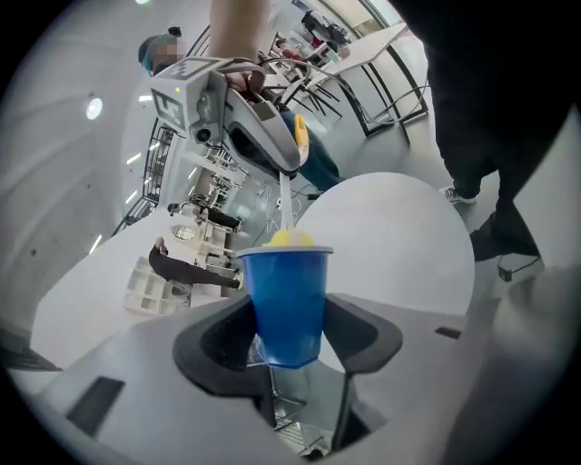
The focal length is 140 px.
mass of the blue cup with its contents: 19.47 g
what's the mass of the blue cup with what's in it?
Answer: 19.47 g
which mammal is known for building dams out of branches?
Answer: the beaver
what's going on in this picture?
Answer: a fisheye view shows a black gripper holding a blue cup with something yellow in it, while another handheld gripper device reaches in from above in a bright room with people and white furniture.
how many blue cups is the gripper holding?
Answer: it's holding one blue cup.
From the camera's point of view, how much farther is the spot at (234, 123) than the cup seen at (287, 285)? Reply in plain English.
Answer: by 3.7 centimetres
